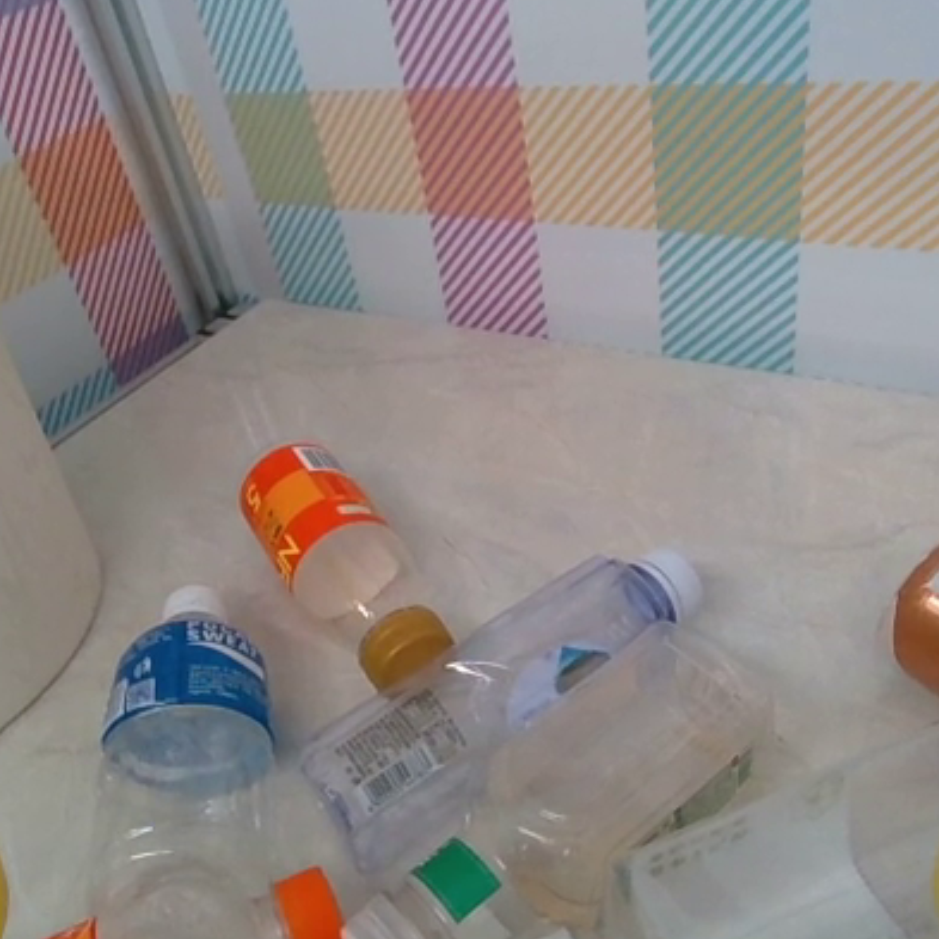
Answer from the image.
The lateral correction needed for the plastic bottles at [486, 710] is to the right.
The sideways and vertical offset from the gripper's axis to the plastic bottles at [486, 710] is 11 millimeters to the right and 152 millimeters down.
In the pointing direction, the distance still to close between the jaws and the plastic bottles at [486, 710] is 212 millimeters.
